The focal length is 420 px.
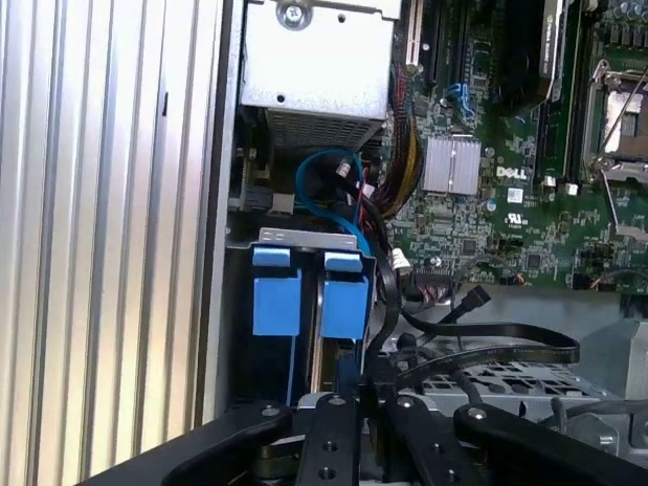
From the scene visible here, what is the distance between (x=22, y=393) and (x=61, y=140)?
0.20 m

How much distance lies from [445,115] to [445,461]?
291mm

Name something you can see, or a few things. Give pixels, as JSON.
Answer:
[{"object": "black wire", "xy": [493, 330]}]

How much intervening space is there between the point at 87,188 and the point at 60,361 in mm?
137

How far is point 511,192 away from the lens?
33.4 cm

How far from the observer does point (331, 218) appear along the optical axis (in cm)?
24.1

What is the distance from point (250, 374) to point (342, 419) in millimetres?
213

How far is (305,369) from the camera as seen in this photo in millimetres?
208

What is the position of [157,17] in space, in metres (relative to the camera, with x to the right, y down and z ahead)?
(-0.131, -0.177, 0.324)

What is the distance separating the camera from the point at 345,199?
0.837 ft

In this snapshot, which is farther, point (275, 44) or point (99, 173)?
point (99, 173)

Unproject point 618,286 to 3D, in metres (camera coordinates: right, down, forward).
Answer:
(0.252, 0.037, 0.347)

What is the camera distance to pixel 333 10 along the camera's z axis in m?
0.17

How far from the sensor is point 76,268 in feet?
1.05

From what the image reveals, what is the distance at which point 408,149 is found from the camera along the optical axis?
0.814 ft

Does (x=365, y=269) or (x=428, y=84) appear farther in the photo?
(x=428, y=84)

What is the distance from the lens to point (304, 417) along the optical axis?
0.12 m
